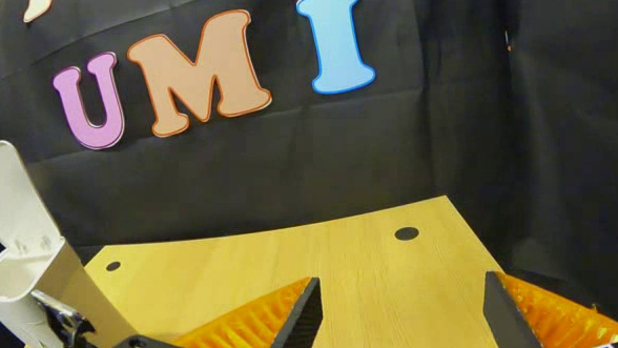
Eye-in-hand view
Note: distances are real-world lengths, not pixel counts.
<question>dist pixel <550, 204> to pixel <247, 90>?</question>
<answer>69.0 centimeters</answer>
<question>Farther one, pixel <550, 204> or pixel <220, 53>?</question>
<answer>pixel <220, 53></answer>
<question>Report the depth value at pixel <405, 168>.</question>
<answer>78.1 centimeters</answer>
<question>How far back from the lens is pixel <247, 90>?</question>
<answer>72.0 centimeters</answer>
<question>If you stretched a string from pixel <220, 53> straight to pixel <523, 218>, how long would it be?</question>
<answer>79.5 centimeters</answer>
